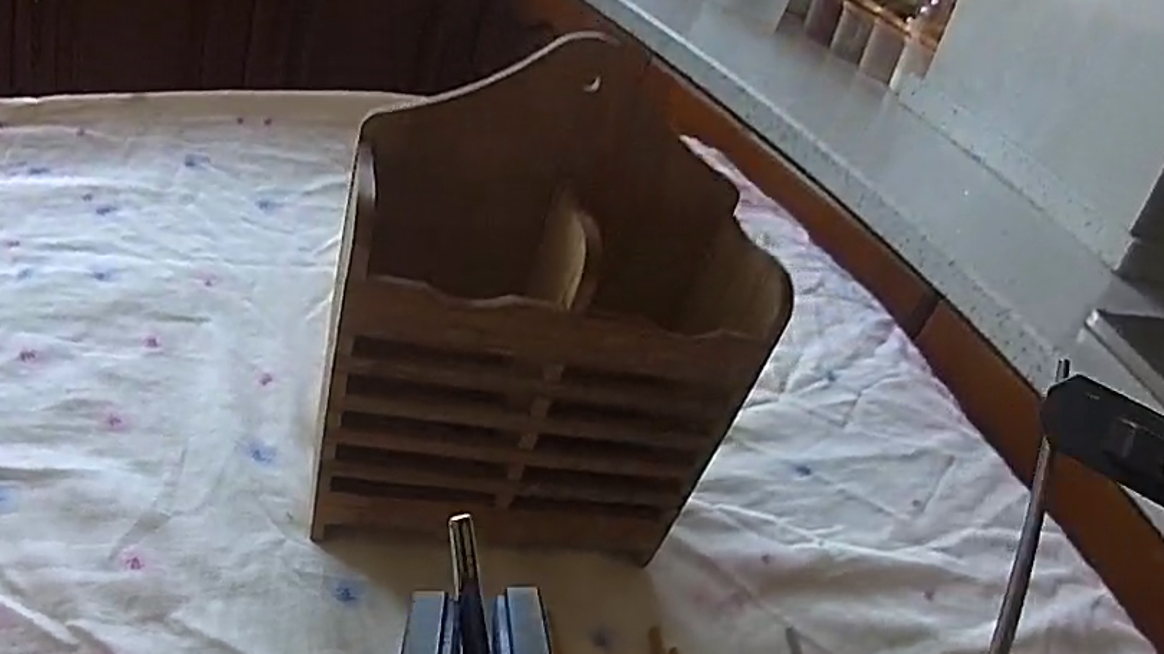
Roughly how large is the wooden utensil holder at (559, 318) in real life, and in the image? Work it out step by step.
True size ≈ 19.0 cm
Opposite edges: (537, 543), (590, 34)
Size in pixels = √((590 - 537)² + (543 - 34)²) = 512 px
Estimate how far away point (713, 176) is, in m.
0.32
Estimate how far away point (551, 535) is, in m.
0.34
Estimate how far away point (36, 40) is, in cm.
109.5
